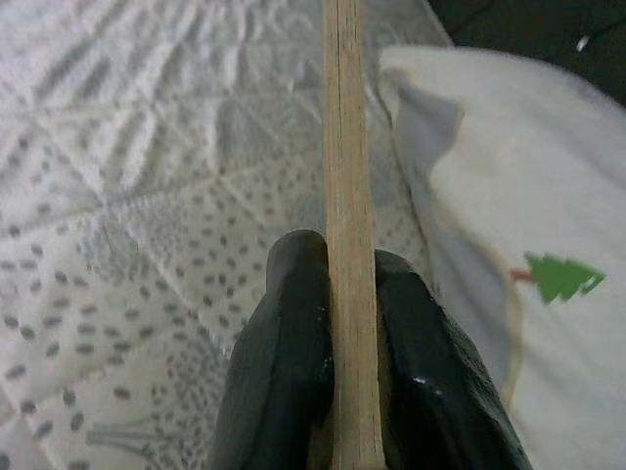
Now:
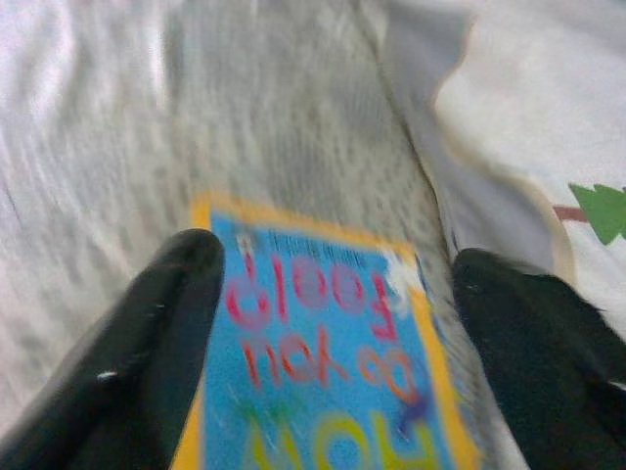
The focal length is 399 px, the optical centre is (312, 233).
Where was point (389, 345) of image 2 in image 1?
hidden
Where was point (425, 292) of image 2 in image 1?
hidden
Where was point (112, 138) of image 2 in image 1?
[172, 192]
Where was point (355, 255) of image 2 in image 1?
hidden
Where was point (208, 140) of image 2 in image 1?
[242, 197]
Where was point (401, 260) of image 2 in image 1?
hidden
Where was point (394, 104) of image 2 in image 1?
[399, 173]
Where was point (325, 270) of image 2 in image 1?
hidden
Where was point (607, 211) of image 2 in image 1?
[549, 276]
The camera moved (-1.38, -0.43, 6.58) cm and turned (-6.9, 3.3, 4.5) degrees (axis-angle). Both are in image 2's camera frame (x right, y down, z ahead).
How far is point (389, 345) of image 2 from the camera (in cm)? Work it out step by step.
Match in image 1: hidden, so can't triangulate
Depth ~ 22.5 cm
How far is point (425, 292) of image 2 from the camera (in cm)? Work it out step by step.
Match in image 1: hidden, so can't triangulate
Depth ~ 26.4 cm
